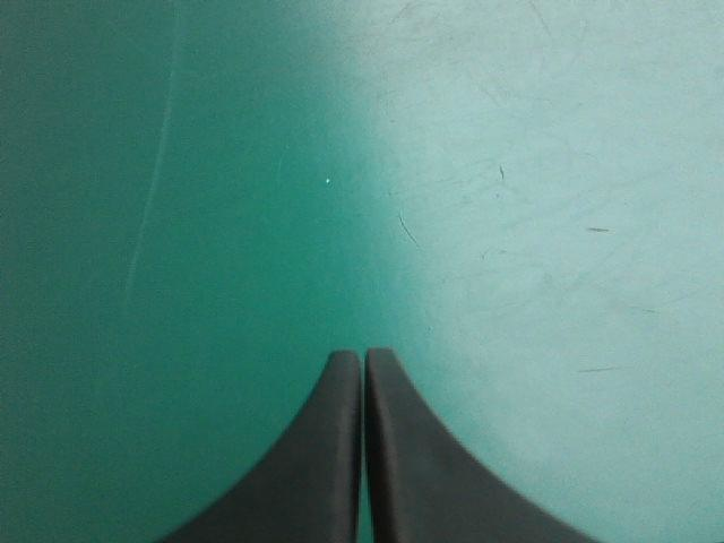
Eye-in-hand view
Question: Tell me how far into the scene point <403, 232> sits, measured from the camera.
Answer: 269 mm

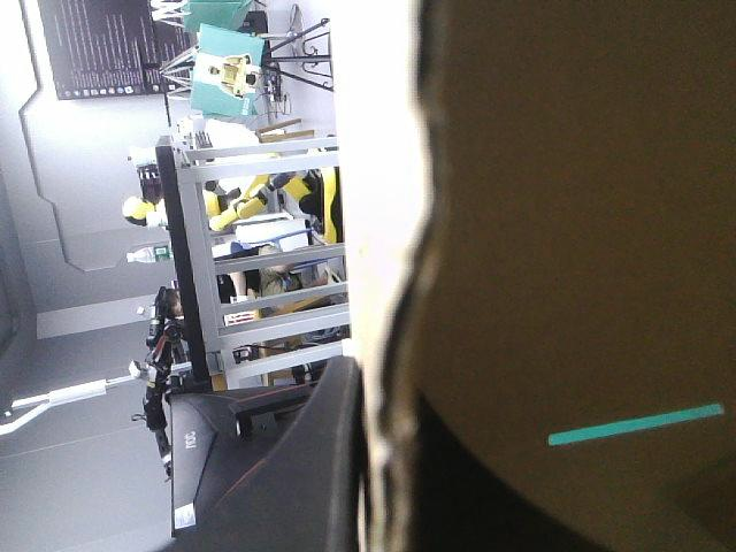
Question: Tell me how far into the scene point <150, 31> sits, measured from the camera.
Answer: 4635 mm

